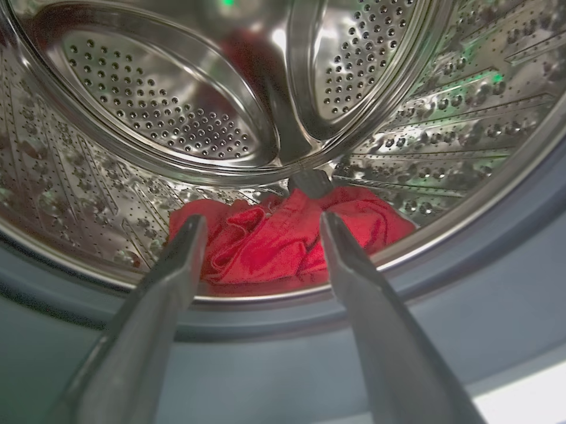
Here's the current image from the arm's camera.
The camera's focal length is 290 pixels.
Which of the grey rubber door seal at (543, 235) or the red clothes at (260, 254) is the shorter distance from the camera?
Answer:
the grey rubber door seal
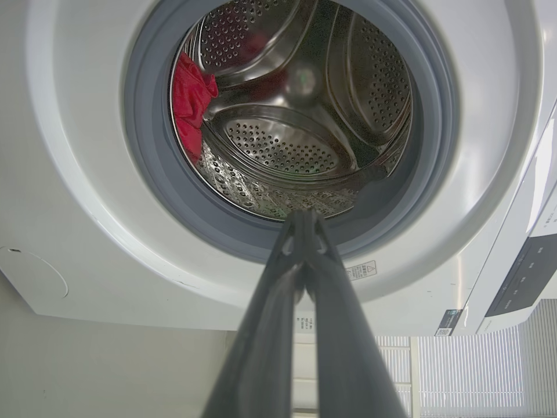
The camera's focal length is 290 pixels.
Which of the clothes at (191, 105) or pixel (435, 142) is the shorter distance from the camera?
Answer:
pixel (435, 142)
